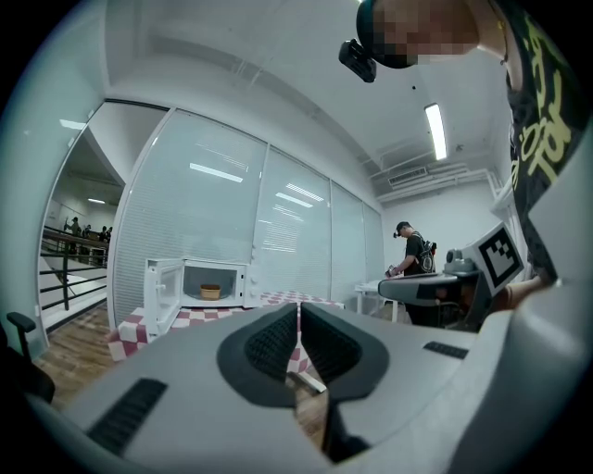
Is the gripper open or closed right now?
The gripper looks slightly open, with a narrow gap between its jaws.
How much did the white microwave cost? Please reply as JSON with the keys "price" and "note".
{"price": null, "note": "The photo doesn't show what the microwave cost, so I can't tell."}
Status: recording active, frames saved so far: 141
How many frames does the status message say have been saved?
The status message says 141 frames have been saved.
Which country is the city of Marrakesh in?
Morocco
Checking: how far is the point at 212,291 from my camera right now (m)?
0.67 m.
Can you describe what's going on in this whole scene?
A wide fisheye view shows a bright white room with frosted glass panels, where a white microwave with its door open sits on a red and white checkered cloth. Someone leans in close at the upper right wearing a dark top with yellow lettering, and another person in a black cap stands at a white table further back. The dark jaws of a gripper fill the lower middle of the view.
